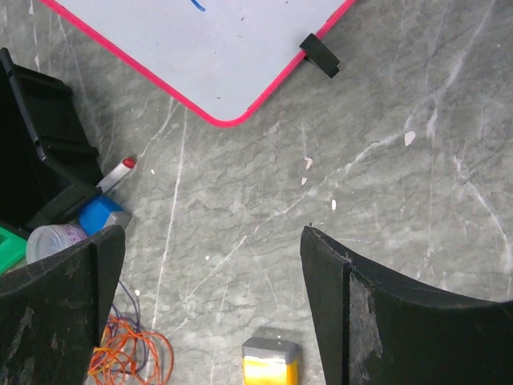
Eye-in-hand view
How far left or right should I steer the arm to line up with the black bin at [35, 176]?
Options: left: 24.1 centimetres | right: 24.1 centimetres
left: 24.1 centimetres
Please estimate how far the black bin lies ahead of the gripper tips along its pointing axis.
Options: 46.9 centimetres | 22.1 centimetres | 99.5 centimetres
22.1 centimetres
